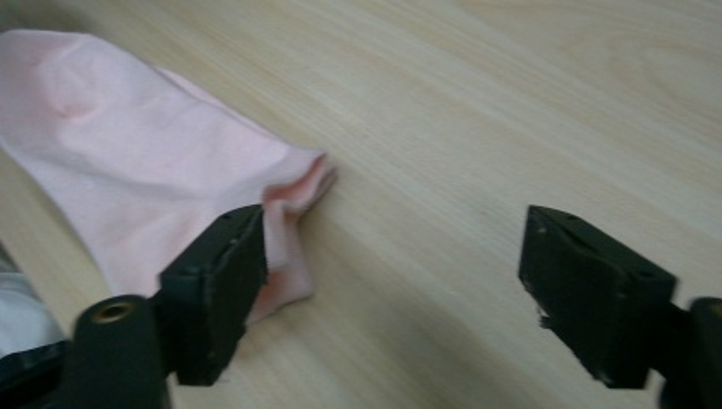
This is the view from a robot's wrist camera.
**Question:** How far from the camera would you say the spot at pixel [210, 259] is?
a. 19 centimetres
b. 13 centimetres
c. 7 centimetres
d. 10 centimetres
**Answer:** c. 7 centimetres

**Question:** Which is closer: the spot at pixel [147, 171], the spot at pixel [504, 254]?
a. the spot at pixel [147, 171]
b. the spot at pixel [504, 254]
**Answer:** b. the spot at pixel [504, 254]

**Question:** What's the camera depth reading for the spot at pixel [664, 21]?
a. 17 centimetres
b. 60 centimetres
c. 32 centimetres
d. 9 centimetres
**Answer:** a. 17 centimetres

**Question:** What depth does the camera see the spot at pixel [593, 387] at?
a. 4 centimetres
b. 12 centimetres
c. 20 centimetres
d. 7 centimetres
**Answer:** b. 12 centimetres

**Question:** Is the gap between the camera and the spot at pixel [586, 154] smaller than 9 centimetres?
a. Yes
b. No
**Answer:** b. No

